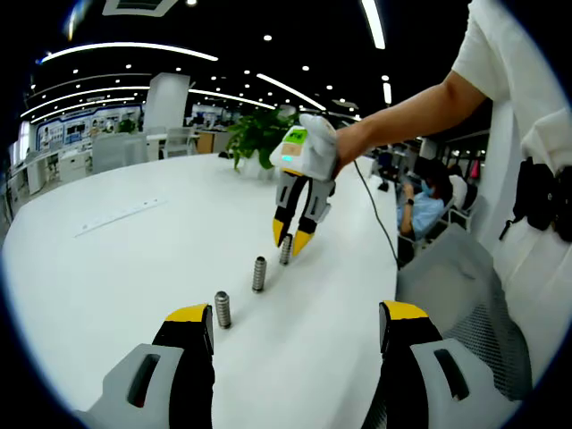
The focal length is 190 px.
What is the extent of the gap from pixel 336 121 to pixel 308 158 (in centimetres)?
619.0

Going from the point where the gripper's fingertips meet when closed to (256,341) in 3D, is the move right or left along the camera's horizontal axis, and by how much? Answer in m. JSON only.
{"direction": "left", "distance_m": 0.046}

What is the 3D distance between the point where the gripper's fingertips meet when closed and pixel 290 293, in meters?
0.164

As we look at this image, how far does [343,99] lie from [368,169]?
5.054 metres

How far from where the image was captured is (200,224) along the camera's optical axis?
38.7cm

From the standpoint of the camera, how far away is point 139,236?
0.964 feet

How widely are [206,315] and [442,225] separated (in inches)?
105.96

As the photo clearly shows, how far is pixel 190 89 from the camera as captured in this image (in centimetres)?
454.0

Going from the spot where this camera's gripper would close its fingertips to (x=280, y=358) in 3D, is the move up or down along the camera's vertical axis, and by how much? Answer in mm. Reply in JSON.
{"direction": "down", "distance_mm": 101}

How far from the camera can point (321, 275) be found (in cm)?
31.9

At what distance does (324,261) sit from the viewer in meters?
0.358

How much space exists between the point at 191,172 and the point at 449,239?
2.944ft

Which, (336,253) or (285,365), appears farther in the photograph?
(336,253)

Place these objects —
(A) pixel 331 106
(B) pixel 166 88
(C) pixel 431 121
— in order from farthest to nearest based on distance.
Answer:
(A) pixel 331 106, (B) pixel 166 88, (C) pixel 431 121

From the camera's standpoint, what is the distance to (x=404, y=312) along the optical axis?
8.5cm

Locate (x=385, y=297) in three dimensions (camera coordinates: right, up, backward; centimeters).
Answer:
(16.4, -14.1, -28.6)

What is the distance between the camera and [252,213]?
1.595 ft

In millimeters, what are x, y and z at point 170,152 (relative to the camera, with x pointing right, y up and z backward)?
(-1936, 1033, -2409)

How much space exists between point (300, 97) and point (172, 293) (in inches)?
266.96

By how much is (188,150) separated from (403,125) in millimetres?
3228

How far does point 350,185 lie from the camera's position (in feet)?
3.337

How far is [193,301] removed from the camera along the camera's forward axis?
0.213 metres

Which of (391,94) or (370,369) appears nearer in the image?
(370,369)

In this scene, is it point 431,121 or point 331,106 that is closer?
point 431,121

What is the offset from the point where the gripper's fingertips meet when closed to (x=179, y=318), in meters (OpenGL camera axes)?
(-0.061, 0.007, 0.042)

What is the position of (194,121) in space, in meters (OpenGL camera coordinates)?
(-3.198, 3.113, -4.986)

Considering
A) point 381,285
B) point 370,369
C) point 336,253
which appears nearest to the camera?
point 370,369
